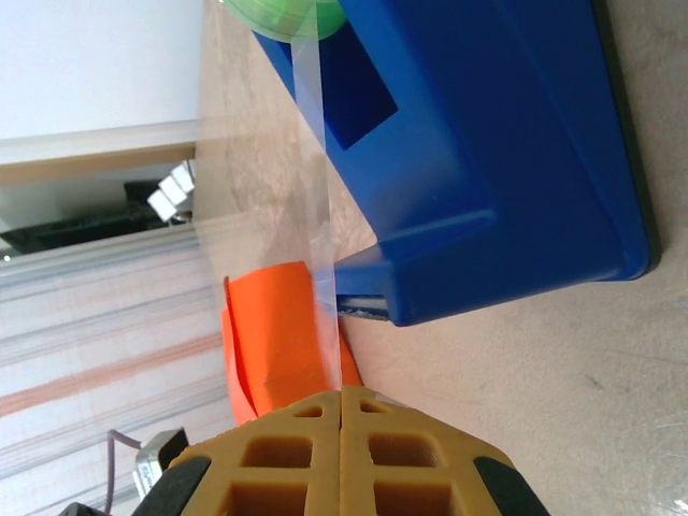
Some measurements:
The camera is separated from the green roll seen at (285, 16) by 9.3 centimeters.
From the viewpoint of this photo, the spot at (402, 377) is 22.9 centimeters away.
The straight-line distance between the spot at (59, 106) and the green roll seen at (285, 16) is 61.1 centimeters.
